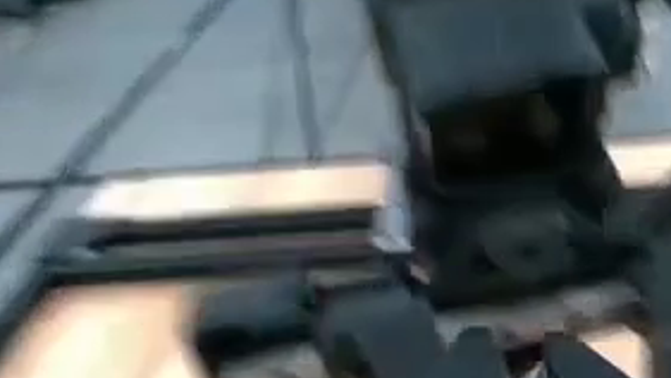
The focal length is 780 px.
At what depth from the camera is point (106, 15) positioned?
14.574ft

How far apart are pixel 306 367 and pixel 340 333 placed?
1.05 inches

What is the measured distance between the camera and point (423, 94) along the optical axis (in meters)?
0.19

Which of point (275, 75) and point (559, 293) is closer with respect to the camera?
point (559, 293)

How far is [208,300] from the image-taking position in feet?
0.68

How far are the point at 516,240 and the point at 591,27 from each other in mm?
58

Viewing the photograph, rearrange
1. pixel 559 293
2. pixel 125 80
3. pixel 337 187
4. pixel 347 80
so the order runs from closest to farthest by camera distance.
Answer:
pixel 559 293, pixel 337 187, pixel 347 80, pixel 125 80

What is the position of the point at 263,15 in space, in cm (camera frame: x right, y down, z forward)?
(-34.1, -86.8, 404.3)

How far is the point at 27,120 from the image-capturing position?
333.7 cm

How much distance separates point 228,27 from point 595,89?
3.91 metres

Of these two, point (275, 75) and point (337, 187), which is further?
point (275, 75)

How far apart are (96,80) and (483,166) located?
3.58 metres

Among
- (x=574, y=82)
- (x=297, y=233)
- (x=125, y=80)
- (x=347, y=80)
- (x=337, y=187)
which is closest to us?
(x=574, y=82)

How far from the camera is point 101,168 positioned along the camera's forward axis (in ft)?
9.31

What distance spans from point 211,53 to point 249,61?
0.846 feet

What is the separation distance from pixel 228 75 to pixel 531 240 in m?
3.30

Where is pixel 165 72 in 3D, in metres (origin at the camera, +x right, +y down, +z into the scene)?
(-0.720, -0.501, 3.557)

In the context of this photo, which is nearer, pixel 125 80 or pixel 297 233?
pixel 297 233

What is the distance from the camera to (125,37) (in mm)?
4069

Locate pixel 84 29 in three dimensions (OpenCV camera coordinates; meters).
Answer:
(-1.258, -0.808, 4.243)

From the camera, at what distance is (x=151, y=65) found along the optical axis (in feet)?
11.85

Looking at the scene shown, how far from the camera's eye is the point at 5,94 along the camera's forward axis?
361.8cm

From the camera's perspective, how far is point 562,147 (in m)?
0.20
